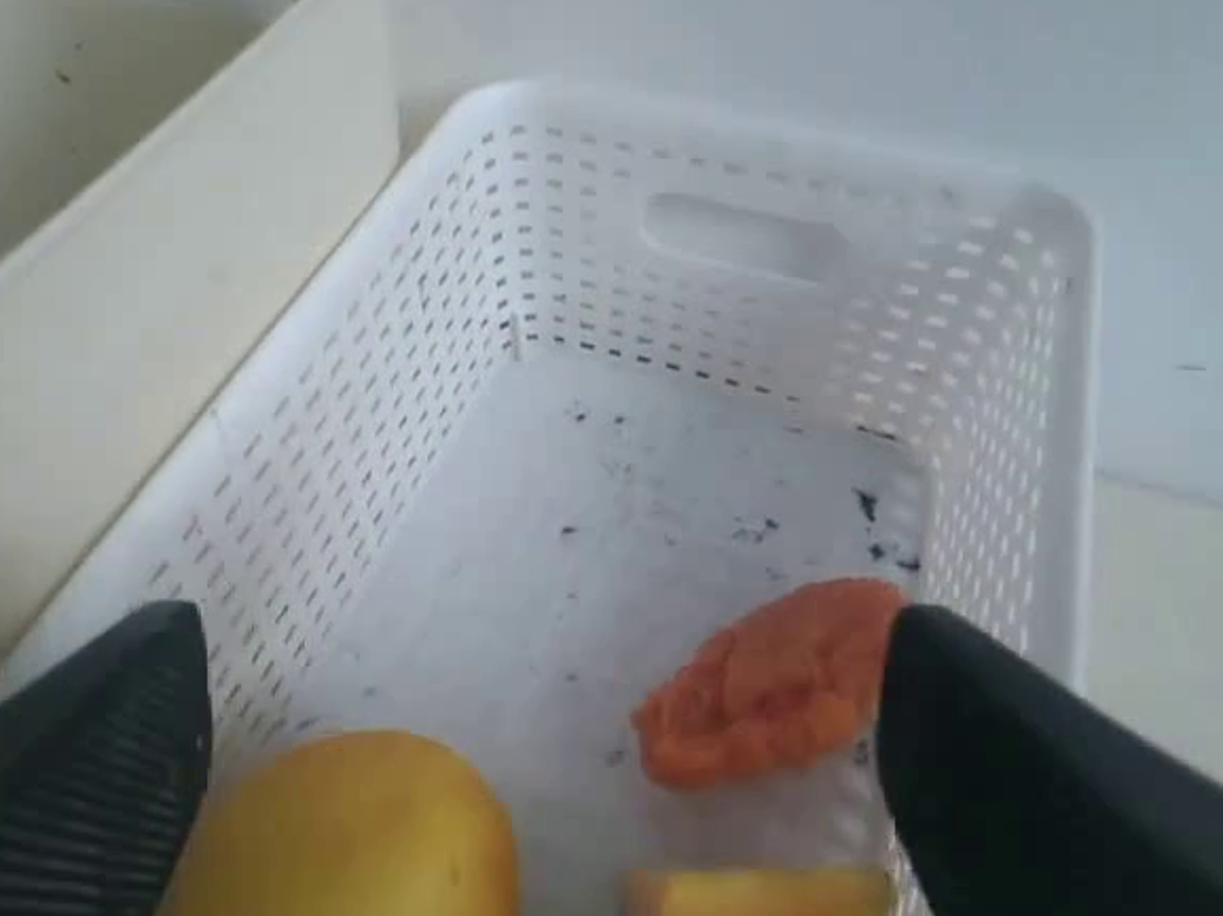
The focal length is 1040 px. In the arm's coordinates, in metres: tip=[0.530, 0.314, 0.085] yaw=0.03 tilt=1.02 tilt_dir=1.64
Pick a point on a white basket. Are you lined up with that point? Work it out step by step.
White basket: pixel (758, 240)
Spot straight below the gripper: (557, 898)
Gap right in the image ≈ 0.052 m
Gap up in the image ≈ 0.139 m
Image right, in the arm's axes = (cos(yaw), sin(yaw)) = (cos(0.03), sin(0.03)) = (1.000, 0.030)
Image up, in the arm's axes = (-sin(yaw), cos(yaw)) = (-0.030, 1.000)
Move = gap right × image right + gap up × image up = 0.052 × (1.000, 0.030) + 0.139 × (-0.030, 1.000) = (0.048, 0.141) m
New position = tip + move = (0.530, 0.314) + (0.048, 0.141) = (0.578, 0.455) m
Length of the move = √(0.048² + 0.141²) = 0.149 m
Lined up (within 0.02 m)? 0.149 ≥ 0.02, so no
